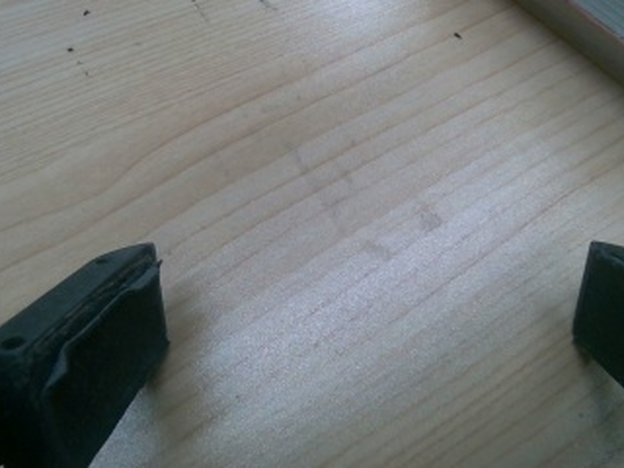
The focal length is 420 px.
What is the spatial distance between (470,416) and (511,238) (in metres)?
0.04

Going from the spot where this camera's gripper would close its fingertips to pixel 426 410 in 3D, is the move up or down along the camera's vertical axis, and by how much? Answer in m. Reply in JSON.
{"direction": "down", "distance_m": 0.030}

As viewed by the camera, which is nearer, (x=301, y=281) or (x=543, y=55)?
(x=301, y=281)

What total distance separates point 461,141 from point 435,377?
0.07 metres

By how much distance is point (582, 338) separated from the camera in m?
0.09

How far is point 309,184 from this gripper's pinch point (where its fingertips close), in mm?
25

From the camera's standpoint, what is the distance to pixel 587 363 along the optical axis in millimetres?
92

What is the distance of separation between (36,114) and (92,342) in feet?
0.32

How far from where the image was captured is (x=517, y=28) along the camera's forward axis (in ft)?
0.45

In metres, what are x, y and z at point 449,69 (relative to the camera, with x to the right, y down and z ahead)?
(0.043, -0.051, 0.131)

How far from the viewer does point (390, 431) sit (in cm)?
8.8

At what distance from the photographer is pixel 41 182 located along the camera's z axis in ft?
0.39

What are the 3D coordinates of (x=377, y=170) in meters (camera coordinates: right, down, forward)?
(0.018, -0.017, 0.116)

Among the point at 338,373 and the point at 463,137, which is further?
the point at 463,137

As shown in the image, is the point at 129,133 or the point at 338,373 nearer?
the point at 338,373

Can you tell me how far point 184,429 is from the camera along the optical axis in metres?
0.09

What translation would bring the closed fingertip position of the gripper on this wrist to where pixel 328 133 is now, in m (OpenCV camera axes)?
(-0.008, -0.036, 0.008)

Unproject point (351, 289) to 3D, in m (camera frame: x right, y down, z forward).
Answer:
(0.010, 0.013, 0.102)

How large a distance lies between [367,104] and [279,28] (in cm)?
4.3

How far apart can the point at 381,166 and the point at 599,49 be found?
7.6cm

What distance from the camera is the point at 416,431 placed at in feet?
0.29

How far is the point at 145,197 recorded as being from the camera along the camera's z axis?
0.12 m

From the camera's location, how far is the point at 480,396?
9.0cm

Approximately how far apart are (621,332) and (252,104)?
107 millimetres

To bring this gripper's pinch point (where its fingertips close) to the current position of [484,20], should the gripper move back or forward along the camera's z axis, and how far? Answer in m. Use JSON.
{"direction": "forward", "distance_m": 0.026}
